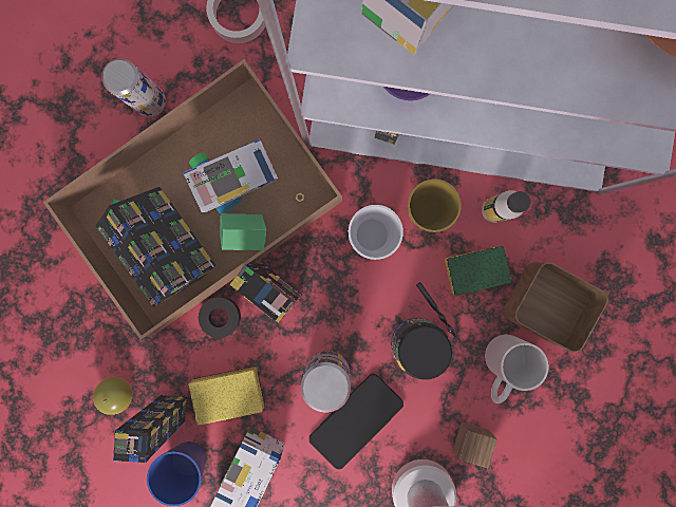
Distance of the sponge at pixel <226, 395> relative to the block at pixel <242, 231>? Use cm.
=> 27.2
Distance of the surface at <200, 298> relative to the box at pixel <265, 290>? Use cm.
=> 15.6
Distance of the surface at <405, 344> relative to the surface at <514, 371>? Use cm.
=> 22.2
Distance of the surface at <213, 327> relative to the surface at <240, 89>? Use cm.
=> 39.8
